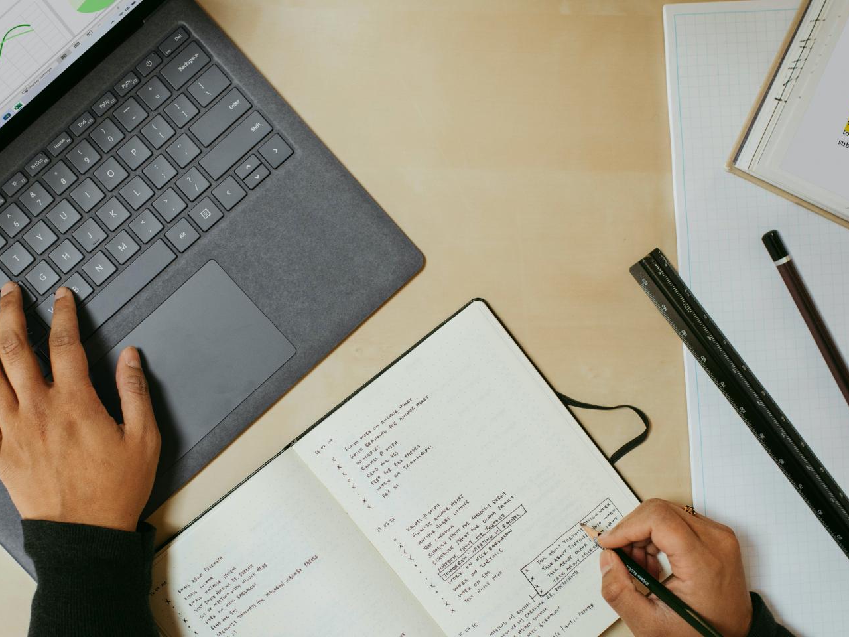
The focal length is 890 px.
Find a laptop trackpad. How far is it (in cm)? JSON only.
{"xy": [198, 358], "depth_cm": 53.9}
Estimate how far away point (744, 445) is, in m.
0.564
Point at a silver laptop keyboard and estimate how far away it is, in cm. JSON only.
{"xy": [74, 227], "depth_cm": 52.9}
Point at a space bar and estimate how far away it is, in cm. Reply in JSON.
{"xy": [124, 288], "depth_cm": 53.2}
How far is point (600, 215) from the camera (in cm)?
56.6
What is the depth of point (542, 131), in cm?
56.6
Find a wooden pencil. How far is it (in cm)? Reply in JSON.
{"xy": [831, 353], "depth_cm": 55.7}
